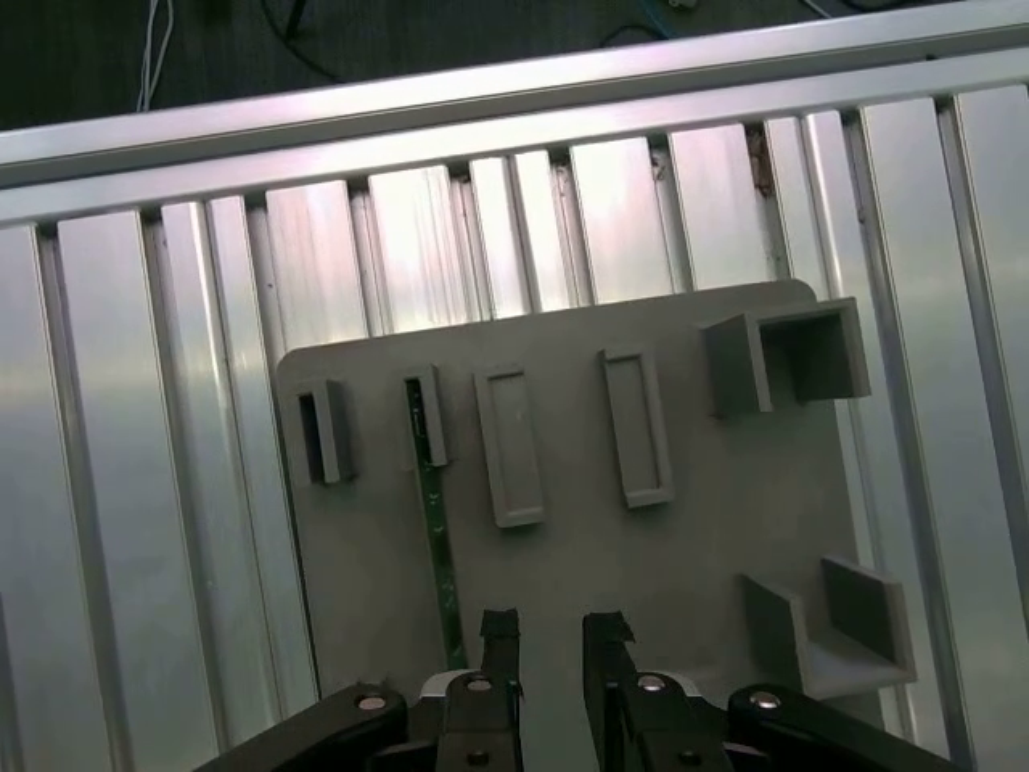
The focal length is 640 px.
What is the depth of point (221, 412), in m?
0.241
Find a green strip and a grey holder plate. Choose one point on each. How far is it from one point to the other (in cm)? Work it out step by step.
Green strip: at (430, 481), depth ~ 22.3 cm
Grey holder plate: at (613, 483), depth ~ 23.7 cm
Gap across the image ~ 6.6 cm
Depth gap = 23.7 - 22.3 = 1.4 cm
Total distance = sqrt(gap across the image**2 + depth gap**2) = sqrt(6.6**2 + 1.4**2) = 6.7 cm
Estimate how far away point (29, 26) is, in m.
1.076
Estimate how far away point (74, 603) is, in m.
0.235
